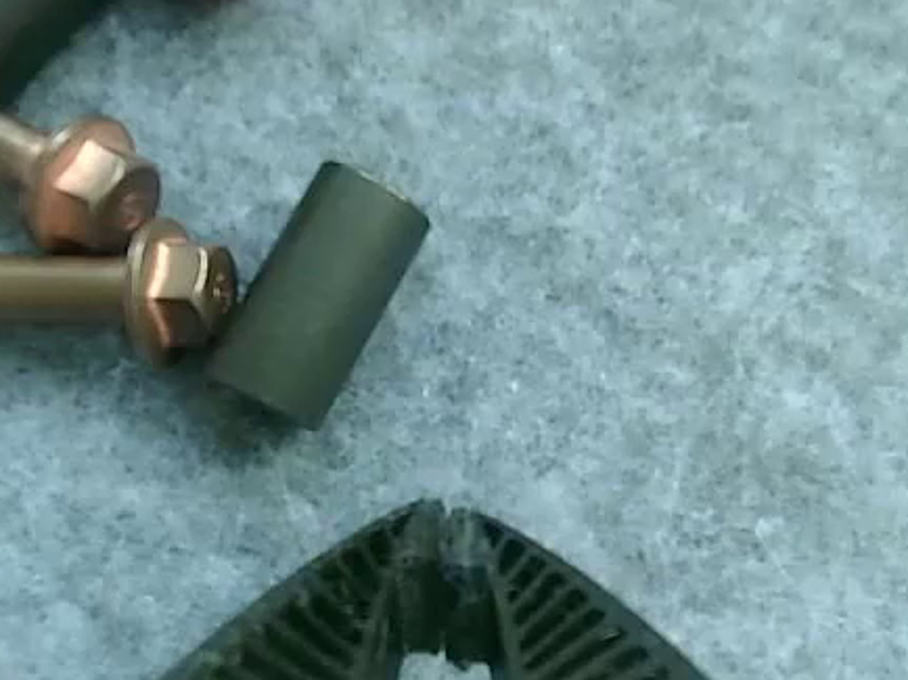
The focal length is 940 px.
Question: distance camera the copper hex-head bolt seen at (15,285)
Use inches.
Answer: 5.0 in

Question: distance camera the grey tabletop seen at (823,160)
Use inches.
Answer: 5.7 in

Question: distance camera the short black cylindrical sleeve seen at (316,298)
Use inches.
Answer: 4.9 in

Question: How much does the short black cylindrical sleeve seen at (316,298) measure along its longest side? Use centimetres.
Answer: 3.3 cm

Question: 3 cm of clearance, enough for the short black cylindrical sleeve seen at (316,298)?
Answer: yes

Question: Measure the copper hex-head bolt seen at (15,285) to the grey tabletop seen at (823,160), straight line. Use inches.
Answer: 4.6 in

